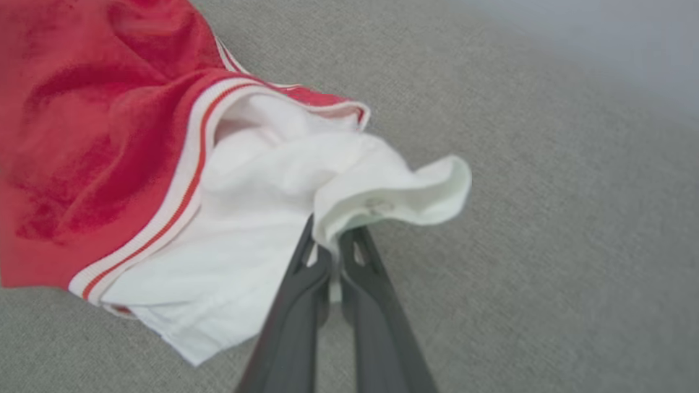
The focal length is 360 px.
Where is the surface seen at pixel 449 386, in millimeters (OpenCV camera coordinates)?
(49, 94, 175)

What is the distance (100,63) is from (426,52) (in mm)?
212

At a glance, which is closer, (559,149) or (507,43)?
(559,149)

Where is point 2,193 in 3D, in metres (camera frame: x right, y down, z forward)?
(-0.186, -0.001, 0.173)

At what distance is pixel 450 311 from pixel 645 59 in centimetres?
41.8

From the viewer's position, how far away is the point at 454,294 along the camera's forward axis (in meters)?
0.19

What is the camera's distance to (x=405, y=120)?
23.6 cm

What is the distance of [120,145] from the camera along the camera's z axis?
157mm

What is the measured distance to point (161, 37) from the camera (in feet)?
0.64

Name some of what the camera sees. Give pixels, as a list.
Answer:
- white sleeve (370, 197)

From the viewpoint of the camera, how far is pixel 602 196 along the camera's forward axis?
0.22 m

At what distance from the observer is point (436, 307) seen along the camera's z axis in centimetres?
18.8

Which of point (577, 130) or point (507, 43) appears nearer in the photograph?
point (577, 130)

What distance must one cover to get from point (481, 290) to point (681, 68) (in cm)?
39.9

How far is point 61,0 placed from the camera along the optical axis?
16.6 centimetres

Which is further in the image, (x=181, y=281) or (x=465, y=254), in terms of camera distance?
(x=465, y=254)

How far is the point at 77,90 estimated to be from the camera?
170mm

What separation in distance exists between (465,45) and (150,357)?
296 mm
